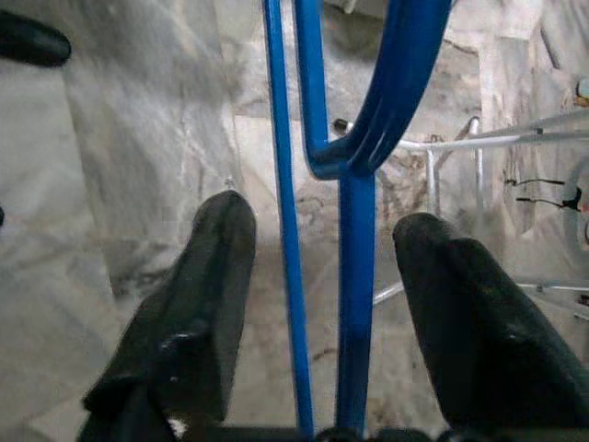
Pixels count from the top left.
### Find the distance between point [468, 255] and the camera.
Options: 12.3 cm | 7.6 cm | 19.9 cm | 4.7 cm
7.6 cm

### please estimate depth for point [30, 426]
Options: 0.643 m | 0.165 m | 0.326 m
0.643 m

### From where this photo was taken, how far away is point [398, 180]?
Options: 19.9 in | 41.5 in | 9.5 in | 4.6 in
41.5 in

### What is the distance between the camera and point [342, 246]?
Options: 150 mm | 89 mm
89 mm

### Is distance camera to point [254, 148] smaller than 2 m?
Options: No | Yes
Yes

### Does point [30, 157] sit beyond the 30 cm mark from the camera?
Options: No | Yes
Yes

